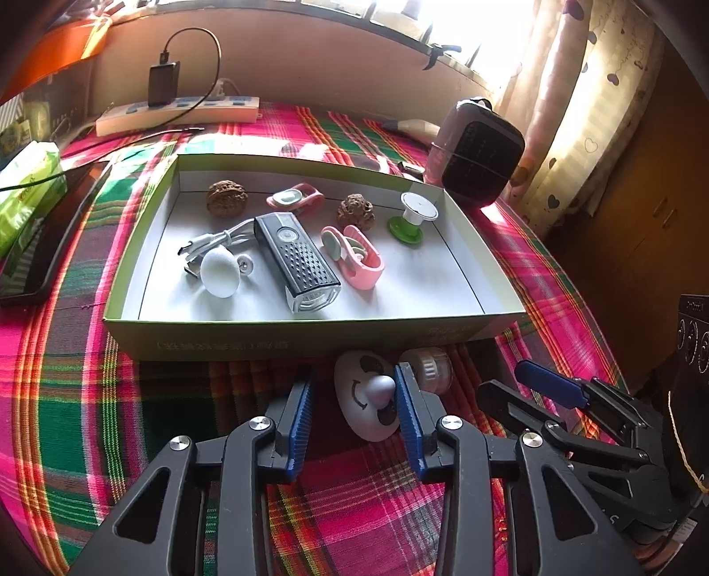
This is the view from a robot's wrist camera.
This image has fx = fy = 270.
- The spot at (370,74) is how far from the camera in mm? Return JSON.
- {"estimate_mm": 411}
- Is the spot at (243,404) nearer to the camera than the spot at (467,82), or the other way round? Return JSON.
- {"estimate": "spot at (243,404)"}
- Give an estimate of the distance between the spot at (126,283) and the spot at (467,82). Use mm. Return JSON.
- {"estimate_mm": 734}
